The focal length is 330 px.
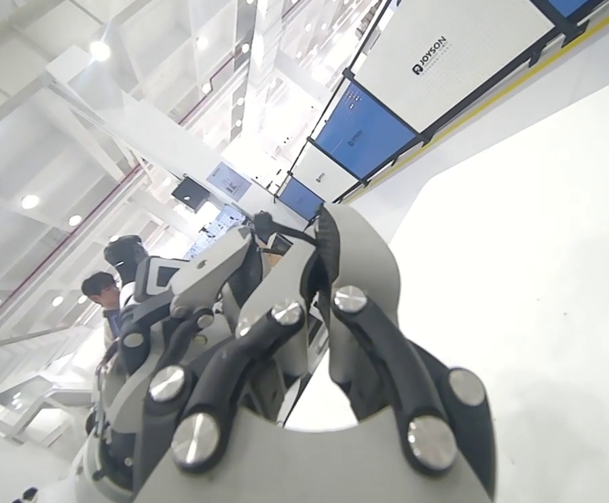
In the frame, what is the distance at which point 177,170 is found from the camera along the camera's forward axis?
535.0 cm

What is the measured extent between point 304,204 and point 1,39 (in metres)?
5.207

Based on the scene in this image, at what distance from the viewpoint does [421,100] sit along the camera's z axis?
2.595m

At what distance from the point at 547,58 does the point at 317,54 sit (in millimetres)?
6647

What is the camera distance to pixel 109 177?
744.5cm

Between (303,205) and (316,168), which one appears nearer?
(316,168)

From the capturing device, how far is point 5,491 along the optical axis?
5.593 m

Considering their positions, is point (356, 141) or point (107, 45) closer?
point (356, 141)

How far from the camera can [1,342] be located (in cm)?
688.6

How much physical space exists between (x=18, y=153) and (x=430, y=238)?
7.449m

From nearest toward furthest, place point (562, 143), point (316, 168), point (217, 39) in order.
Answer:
point (562, 143) → point (316, 168) → point (217, 39)

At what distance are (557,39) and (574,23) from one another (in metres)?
0.130

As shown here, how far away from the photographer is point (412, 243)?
1.757 ft

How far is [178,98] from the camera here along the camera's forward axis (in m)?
7.180

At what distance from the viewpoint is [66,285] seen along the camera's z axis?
7.680m

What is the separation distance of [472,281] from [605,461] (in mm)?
200

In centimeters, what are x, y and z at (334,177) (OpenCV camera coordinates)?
(48.6, -106.9, 424.4)

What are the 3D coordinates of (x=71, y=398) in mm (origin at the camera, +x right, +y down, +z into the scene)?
(-4866, 3080, 7002)

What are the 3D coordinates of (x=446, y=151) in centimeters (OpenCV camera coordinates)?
(116.0, -80.1, 231.1)

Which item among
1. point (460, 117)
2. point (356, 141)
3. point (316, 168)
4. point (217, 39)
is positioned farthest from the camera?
point (217, 39)

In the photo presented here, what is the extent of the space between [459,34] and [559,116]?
7.413ft

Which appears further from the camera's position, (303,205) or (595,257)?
(303,205)

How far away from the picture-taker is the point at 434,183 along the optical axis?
0.611 meters
